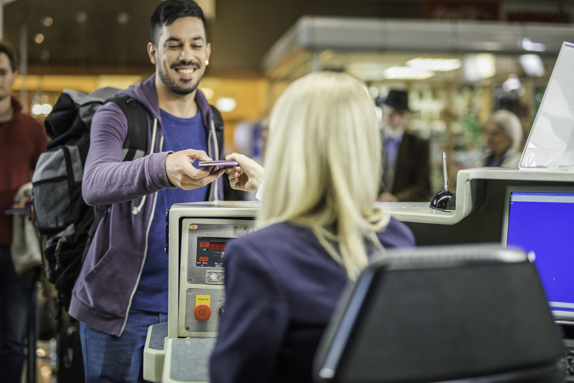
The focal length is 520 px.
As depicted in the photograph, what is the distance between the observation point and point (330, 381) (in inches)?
26.9

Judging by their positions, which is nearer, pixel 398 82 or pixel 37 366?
pixel 37 366

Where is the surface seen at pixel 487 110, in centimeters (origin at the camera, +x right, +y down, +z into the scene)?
(261, -105, 675)

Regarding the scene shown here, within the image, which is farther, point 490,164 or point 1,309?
point 490,164

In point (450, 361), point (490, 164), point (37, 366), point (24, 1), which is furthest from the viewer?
point (24, 1)

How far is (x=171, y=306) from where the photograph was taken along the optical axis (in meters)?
1.47

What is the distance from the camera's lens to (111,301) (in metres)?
1.63

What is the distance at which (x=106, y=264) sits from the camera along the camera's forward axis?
164 cm

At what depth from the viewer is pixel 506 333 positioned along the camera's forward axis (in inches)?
29.0

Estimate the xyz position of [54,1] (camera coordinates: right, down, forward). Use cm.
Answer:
(-268, -219, 602)

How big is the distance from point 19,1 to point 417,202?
5713 millimetres

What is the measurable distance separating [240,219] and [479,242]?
80cm

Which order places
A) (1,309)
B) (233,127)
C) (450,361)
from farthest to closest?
(233,127) > (1,309) > (450,361)

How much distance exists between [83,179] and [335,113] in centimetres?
103

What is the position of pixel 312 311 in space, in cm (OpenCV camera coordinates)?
(4, 20, 85)

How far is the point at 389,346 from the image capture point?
0.69 metres

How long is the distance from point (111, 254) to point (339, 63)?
515 cm

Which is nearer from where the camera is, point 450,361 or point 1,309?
point 450,361

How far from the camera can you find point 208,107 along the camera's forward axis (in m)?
1.92

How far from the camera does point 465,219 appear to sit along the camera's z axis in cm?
167

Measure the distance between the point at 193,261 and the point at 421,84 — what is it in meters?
5.81

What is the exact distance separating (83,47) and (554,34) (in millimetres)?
6519

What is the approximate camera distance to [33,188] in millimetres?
1972
